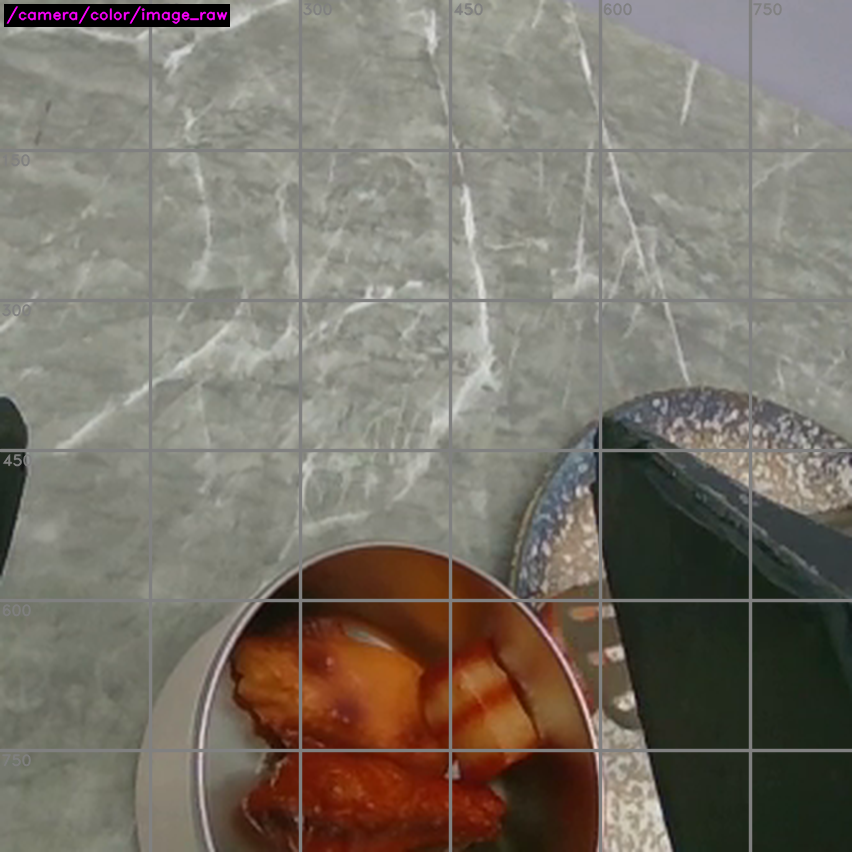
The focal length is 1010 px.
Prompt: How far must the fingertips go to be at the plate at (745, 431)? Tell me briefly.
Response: Estimated at 0.343 meters.

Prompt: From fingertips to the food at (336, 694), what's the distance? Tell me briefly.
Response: Something like 0.168 meters.

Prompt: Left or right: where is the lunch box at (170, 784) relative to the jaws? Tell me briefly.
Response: That's left.

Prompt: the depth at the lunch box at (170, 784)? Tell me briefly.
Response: Close to 0.244 meters.

